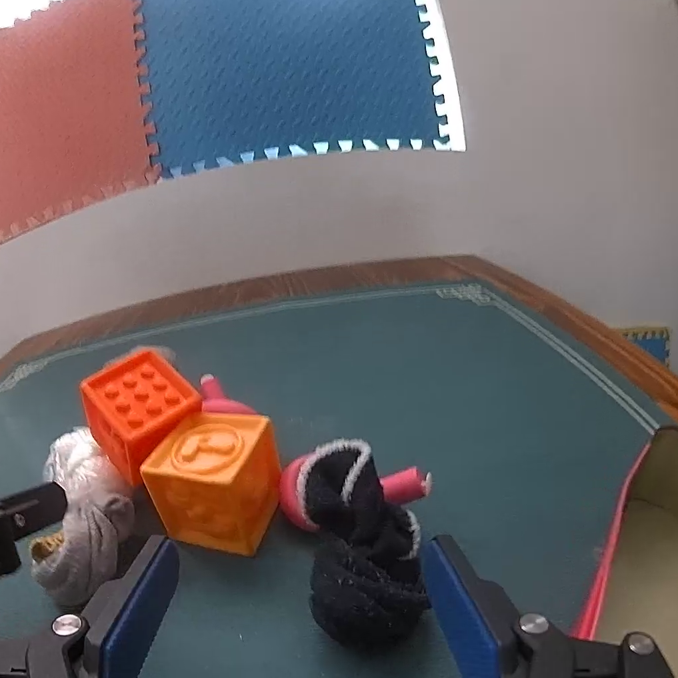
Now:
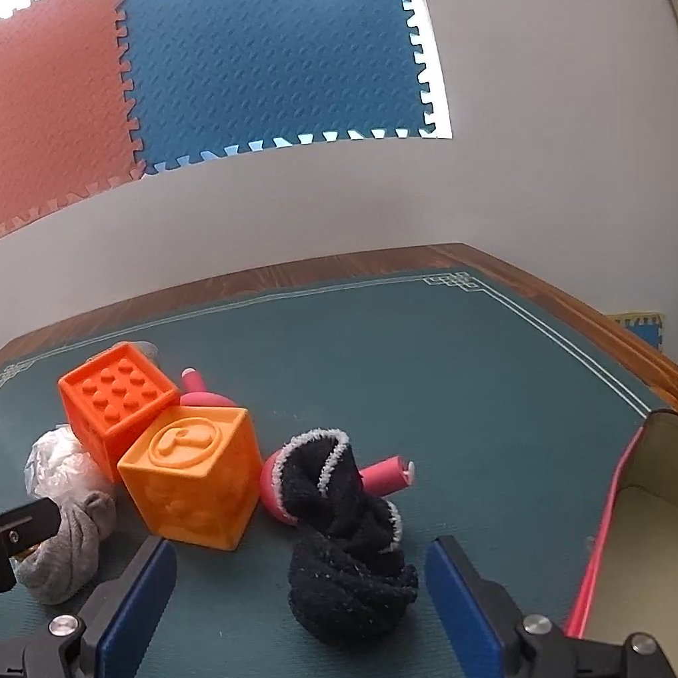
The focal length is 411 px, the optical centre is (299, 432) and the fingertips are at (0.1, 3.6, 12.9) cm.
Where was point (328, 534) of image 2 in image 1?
[350, 541]
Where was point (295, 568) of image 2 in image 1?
[318, 573]
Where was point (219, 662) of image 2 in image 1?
[235, 663]
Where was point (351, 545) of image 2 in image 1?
[372, 552]
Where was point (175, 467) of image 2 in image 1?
[198, 473]
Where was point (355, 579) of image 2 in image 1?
[376, 585]
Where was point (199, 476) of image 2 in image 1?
[222, 483]
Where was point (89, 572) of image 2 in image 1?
[107, 574]
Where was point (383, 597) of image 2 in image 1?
[402, 603]
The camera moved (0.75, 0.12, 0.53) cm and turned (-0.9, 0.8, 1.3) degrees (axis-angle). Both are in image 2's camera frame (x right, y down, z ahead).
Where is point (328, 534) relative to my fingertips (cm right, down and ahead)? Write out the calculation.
In image 1: (350, 541)
Lens distortion: too large to triangulate
Estimated depth ≈ 15.2 cm
Right of the camera = (x - centre x) · depth / focal length = (328 - 299) · 15.2 / 411 = 1.1 cm
Down from the camera = (y - centre y) · depth / focal length = (534 - 432) · 15.2 / 411 = 3.8 cm
From the fingertips = (right, down, depth) - fingertips = (1.1, 3.8, 15.2) - (0.1, 3.6, 12.9) = (1.0, 0.2, 2.3) cm
Is that point where the fingertips would close? no
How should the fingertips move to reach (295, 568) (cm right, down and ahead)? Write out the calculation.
In image 1: (318, 573)
Lens distortion: small
Corrected for the turn = (318, 573) rotated by (0.9, -0.8, -1.3) degrees = (315, 565)
Parallax in x = 315 - 295 = 20 px
Pixels from centre = 315 - 299 = 16 px
Depth = (focal length · move right - pixels from centre · move ahead) / parallax = (411 · 0.75 - 16 · 0.53) / 20 = (308.25 - 8.48) / 20 = 299.77 / 20 = 15.0 cm
Right of the camera ≈ -0.2 cm
Down from the camera ≈ 5.2 cm
From the fingertips = (right, down, depth) - fingertips = (-0.2, 5.2, 15.0) - (0.1, 3.6, 12.9) = (-0.3, 1.6, 2.1) cm
Is that point where the fingertips would close? no
